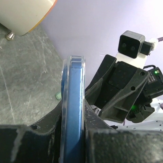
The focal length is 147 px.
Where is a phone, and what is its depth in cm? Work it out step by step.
Pixel: (73, 98)
Opposite edges: (61, 109), (84, 109)
Apparent size = 84 - 61 = 23 px
Physical size ≈ 1.1 cm
Distance from the camera = focal length · physical size / apparent size = 147 · 1.1 / 23 = 7.0 cm
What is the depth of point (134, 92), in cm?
24.9
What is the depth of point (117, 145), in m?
0.033
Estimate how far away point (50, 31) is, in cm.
83.1
